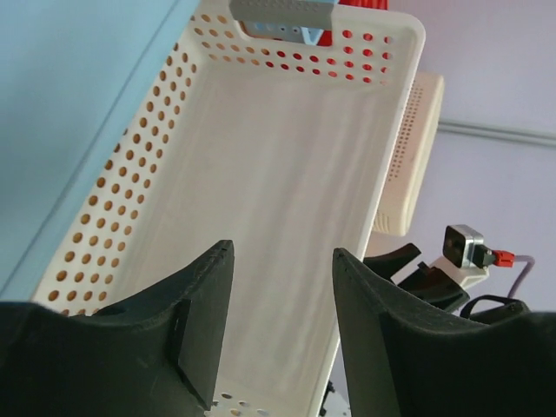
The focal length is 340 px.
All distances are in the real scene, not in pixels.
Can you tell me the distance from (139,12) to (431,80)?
0.700 meters

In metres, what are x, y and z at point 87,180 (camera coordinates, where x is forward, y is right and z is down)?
(0.162, -0.094, -0.015)

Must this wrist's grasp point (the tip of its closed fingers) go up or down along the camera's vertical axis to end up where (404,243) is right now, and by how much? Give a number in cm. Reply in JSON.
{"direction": "down", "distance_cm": 6.9}

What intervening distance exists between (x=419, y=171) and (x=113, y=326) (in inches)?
28.31

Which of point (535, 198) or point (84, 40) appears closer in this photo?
point (84, 40)

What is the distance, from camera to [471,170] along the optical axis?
93.8 centimetres

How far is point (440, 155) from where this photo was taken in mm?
979

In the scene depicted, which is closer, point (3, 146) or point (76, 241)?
point (3, 146)

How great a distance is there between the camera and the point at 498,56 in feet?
2.366

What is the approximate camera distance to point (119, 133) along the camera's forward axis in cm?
17.2

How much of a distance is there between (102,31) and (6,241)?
0.098 metres

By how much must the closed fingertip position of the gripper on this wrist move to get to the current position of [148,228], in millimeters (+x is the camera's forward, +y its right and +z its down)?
(162, -123, -3)

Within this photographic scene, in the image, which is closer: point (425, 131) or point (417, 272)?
point (417, 272)

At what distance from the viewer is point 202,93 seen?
0.328m

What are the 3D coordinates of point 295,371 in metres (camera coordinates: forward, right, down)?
(0.263, 0.010, 0.125)

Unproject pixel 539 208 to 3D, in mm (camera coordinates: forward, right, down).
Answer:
(855, 655, -7)

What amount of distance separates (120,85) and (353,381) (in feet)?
0.536

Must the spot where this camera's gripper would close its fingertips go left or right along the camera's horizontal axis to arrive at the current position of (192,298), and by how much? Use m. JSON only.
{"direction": "left", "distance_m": 0.023}

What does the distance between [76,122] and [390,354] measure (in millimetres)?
155

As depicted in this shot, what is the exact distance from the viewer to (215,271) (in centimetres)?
11.3

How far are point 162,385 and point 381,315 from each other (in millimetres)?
49

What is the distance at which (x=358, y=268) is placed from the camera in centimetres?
11.4

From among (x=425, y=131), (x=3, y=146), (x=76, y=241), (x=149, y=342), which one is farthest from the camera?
(x=425, y=131)

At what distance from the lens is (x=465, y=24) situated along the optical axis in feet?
2.242

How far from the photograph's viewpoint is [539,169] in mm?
885

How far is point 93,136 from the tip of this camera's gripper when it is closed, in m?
0.104

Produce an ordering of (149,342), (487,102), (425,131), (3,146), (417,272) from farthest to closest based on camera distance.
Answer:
(487,102) > (425,131) > (417,272) > (3,146) > (149,342)
